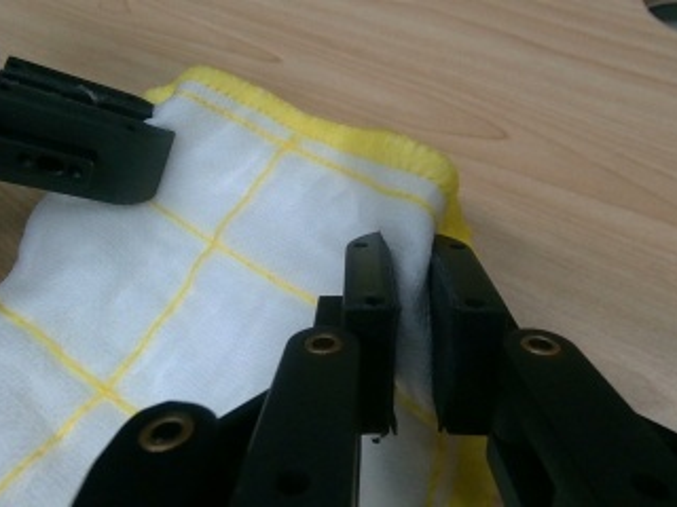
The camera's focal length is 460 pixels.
How far does the camera sit from the spot at pixel (663,144) in centimeters? Digits only. Answer: 14.5
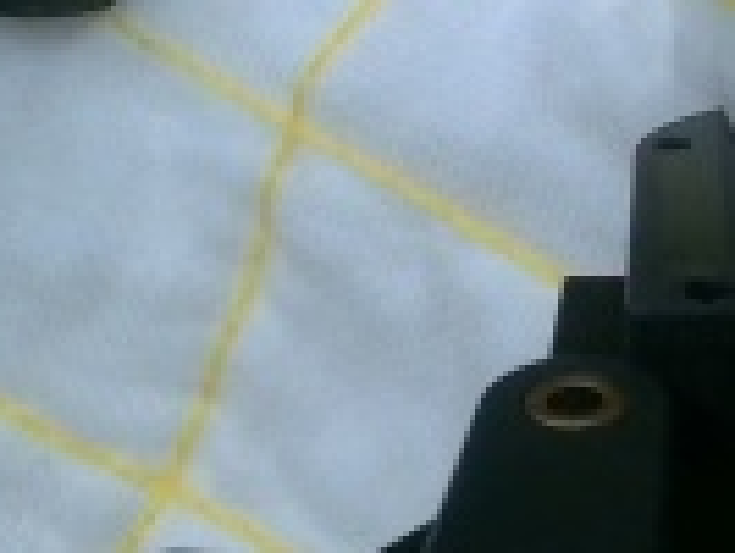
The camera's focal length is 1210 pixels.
How far does the camera sit from the spot at pixel (8,384) in centimeters? Digits only. Answer: 13.3
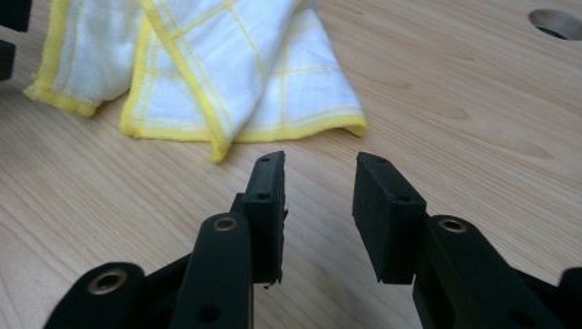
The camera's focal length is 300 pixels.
How far does the camera sit from the spot at pixel (280,143) in centimeters? Digits only. Answer: 17.6
